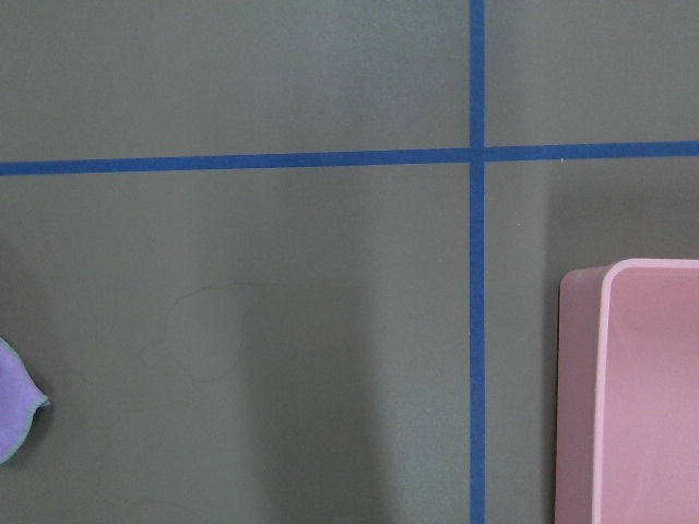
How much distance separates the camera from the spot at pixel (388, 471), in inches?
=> 14.3 inches
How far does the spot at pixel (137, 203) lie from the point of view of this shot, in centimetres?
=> 38.0 centimetres
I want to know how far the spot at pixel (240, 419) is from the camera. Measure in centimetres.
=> 37.4 centimetres
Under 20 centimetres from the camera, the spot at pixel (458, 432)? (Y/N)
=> N
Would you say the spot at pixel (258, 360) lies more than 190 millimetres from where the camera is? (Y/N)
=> Y
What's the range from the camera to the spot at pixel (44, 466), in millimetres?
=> 393 millimetres
